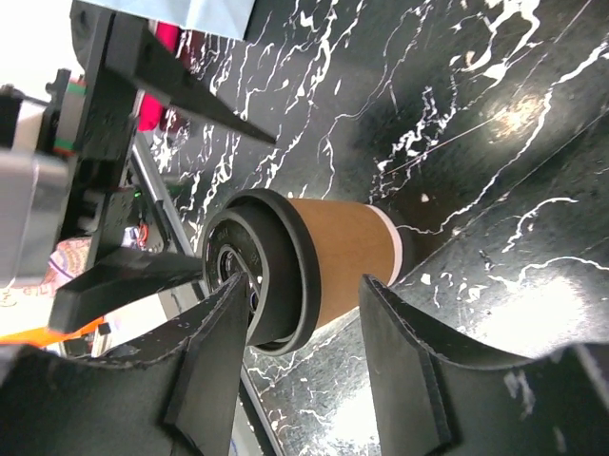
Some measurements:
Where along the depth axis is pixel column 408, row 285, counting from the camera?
approx. 23.6 centimetres
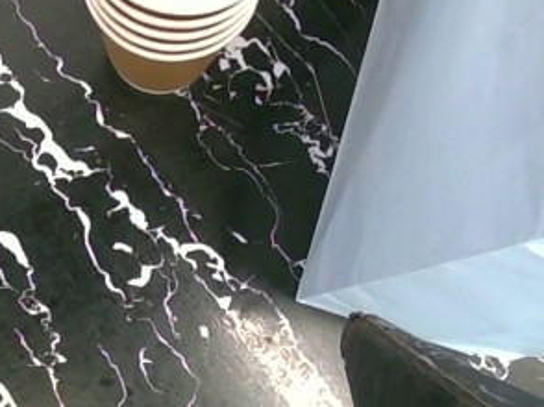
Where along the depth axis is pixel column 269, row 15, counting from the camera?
approx. 46.4 centimetres
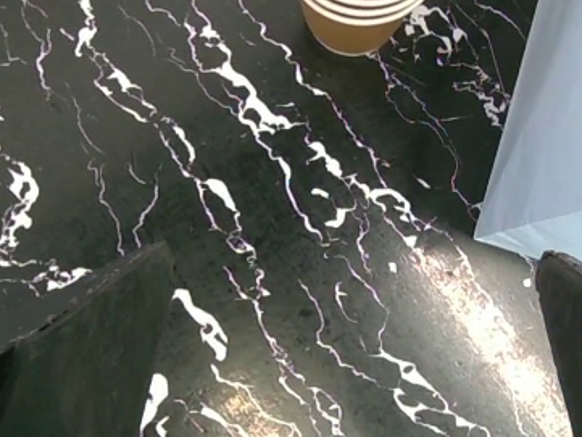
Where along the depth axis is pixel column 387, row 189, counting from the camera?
approx. 41.6 centimetres
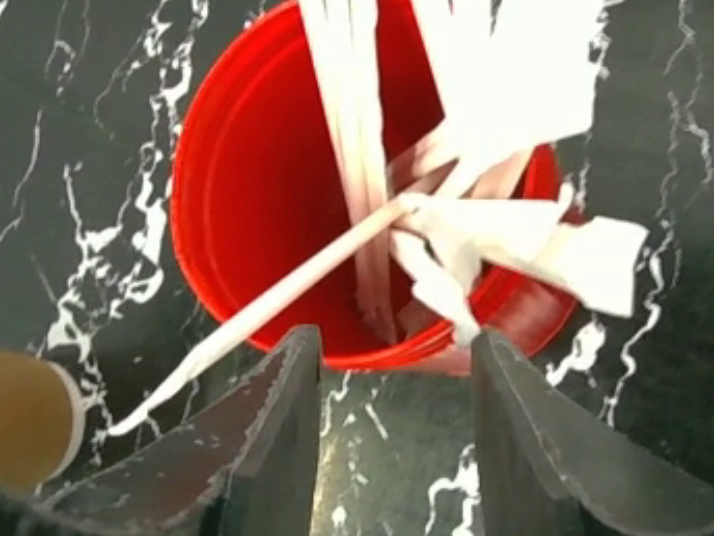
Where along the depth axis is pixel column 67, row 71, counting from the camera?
approx. 45.1 centimetres
